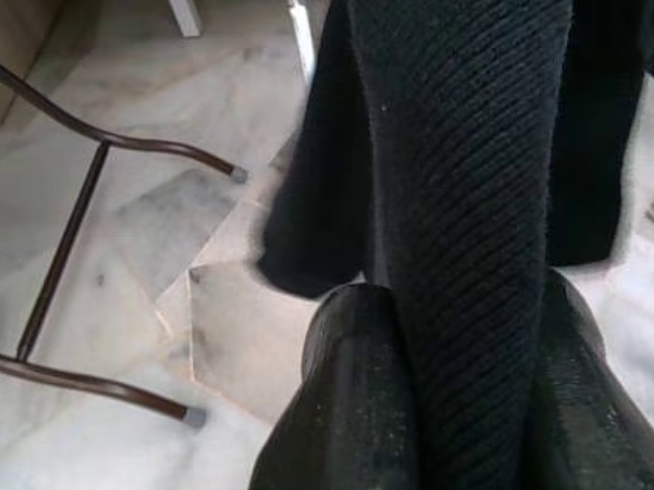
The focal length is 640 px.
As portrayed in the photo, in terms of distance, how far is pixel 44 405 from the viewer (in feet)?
2.938

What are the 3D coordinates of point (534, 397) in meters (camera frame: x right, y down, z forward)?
(0.021, 0.015, 0.061)

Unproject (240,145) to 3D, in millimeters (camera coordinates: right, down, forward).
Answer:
(-155, -181, 1181)

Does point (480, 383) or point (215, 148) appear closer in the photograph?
point (480, 383)

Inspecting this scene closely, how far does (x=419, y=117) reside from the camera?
64mm

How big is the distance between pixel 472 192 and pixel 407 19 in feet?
0.065

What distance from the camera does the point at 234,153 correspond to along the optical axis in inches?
46.11

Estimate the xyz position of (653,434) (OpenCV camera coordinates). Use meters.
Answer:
(0.032, 0.019, 0.057)

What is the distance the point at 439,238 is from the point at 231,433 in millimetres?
802

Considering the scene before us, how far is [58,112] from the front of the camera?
3.291 ft

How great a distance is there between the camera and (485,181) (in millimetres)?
60

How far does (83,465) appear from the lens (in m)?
0.826

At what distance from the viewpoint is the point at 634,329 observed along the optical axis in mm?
813

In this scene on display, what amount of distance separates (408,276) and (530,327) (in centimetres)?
1.3

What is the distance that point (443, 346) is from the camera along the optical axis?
6.1cm

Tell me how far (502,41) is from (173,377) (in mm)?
878

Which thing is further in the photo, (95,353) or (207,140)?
(207,140)

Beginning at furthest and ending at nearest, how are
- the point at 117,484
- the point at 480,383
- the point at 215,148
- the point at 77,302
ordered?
the point at 215,148
the point at 77,302
the point at 117,484
the point at 480,383

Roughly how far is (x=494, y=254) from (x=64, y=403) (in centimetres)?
93.7

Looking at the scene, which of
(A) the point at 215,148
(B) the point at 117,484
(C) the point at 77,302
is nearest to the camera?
(B) the point at 117,484

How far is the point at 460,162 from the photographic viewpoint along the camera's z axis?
0.200ft

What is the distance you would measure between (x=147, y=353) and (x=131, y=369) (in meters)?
0.029

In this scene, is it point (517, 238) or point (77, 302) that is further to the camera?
point (77, 302)
